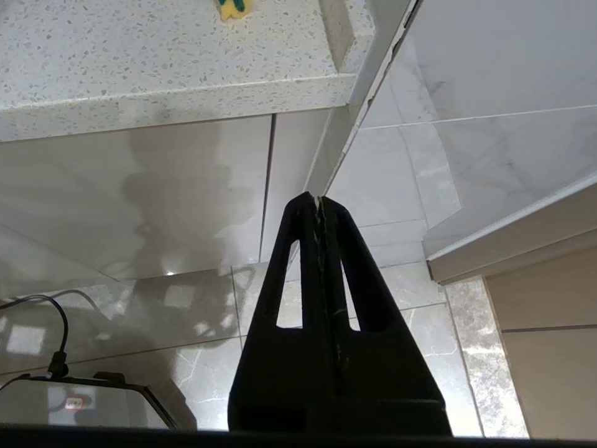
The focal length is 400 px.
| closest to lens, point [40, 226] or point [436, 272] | Point [40, 226] |
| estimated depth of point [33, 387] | 794 millimeters |
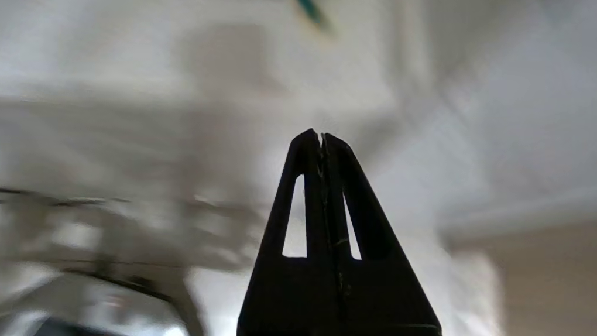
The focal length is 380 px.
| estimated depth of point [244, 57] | 325 millimeters |
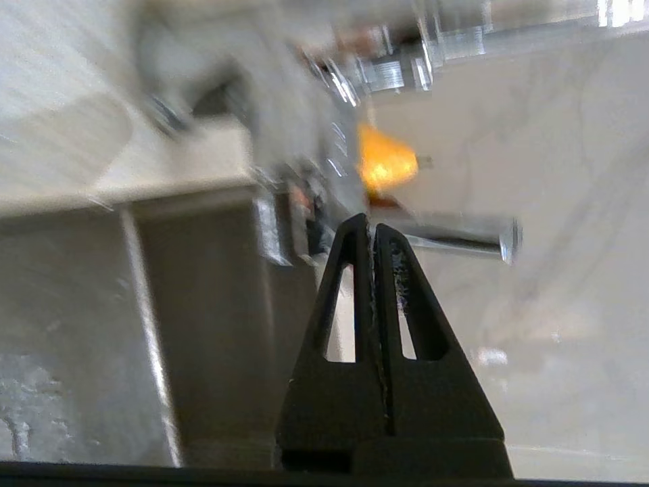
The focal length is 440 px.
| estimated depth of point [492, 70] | 520 millimeters |
